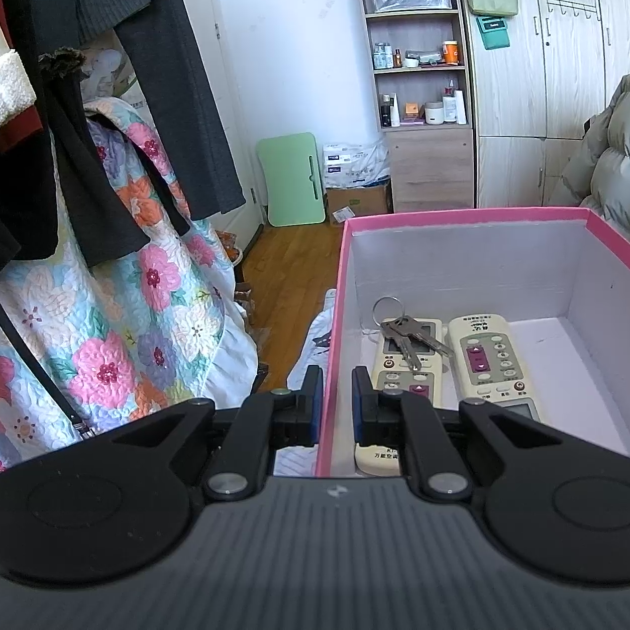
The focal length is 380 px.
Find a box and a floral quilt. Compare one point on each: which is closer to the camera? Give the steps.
Box: pixel (364, 202), depth ~ 209.6 cm
Floral quilt: pixel (83, 320), depth ~ 55.3 cm
Depths: 55.3 < 209.6
Closer: floral quilt
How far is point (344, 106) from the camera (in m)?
1.981
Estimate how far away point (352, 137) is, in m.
2.071
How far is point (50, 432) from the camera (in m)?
0.510
